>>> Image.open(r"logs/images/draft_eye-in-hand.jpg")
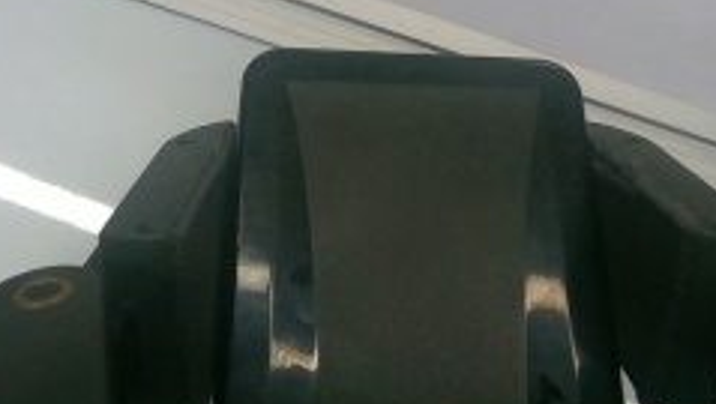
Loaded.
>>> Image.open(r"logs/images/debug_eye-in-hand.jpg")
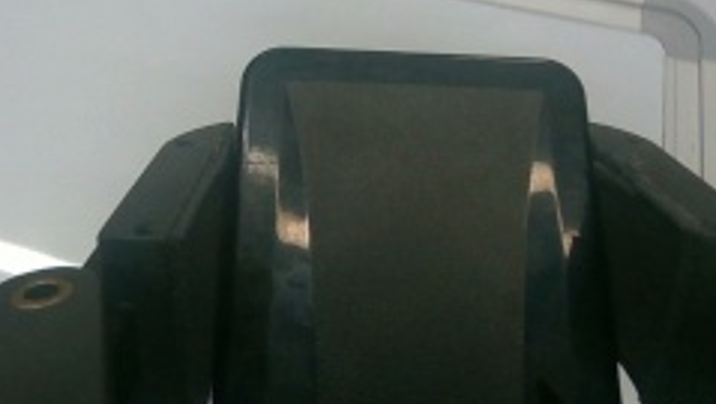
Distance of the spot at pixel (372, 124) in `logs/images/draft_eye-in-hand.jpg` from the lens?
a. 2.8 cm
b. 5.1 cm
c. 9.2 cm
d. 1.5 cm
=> c. 9.2 cm
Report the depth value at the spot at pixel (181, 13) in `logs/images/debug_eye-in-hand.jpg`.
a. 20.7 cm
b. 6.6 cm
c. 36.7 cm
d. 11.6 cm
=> a. 20.7 cm
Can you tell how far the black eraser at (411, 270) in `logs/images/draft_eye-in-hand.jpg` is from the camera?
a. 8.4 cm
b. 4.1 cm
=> a. 8.4 cm
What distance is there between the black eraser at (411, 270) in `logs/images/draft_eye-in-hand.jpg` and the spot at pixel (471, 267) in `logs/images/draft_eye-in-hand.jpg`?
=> 0.8 cm.
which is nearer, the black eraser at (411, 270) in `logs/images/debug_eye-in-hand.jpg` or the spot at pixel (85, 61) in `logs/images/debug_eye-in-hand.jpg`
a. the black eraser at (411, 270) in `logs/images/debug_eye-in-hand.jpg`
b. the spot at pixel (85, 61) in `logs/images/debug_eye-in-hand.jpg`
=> a. the black eraser at (411, 270) in `logs/images/debug_eye-in-hand.jpg`
